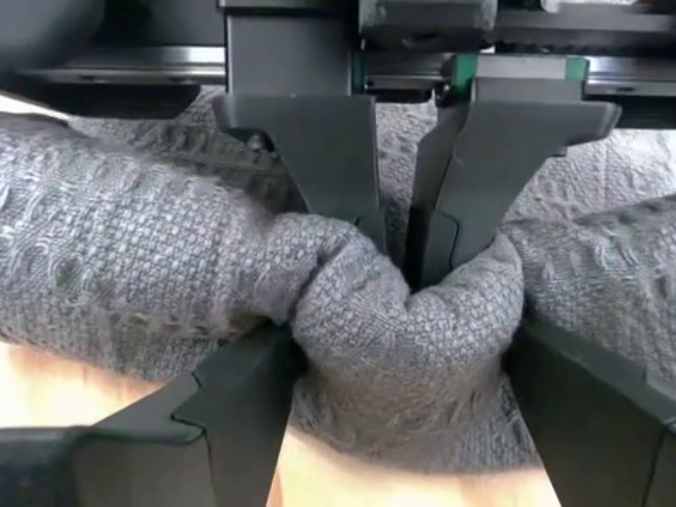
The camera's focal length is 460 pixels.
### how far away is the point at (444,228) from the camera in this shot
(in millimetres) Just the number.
92

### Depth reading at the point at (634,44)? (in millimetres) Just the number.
81

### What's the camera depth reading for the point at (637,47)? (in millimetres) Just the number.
82

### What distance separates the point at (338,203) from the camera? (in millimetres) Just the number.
92

